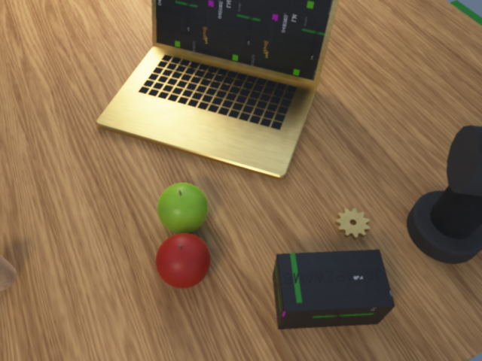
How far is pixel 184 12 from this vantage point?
75.3 centimetres

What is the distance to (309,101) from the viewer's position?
73.0 centimetres

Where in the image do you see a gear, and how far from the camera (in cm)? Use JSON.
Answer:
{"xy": [350, 228], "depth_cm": 58.8}

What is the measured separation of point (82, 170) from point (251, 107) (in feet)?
0.98

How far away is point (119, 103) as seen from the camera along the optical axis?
71.9 centimetres

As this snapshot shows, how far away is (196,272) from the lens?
50.2 cm

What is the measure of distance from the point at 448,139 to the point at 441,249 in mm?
239

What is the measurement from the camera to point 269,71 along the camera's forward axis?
0.77 metres

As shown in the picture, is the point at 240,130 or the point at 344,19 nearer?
the point at 240,130

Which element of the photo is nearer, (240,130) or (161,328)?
(161,328)

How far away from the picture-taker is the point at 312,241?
583 mm

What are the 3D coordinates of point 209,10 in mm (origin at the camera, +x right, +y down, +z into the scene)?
(-56, -302, 737)

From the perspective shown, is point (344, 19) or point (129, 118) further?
point (344, 19)

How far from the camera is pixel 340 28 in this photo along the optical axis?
87.8 centimetres

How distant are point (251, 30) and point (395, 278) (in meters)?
0.47

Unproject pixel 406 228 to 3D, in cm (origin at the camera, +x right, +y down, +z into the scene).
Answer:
(23.9, 6.9, 59.8)

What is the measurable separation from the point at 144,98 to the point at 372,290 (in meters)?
0.49

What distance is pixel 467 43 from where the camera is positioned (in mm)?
854
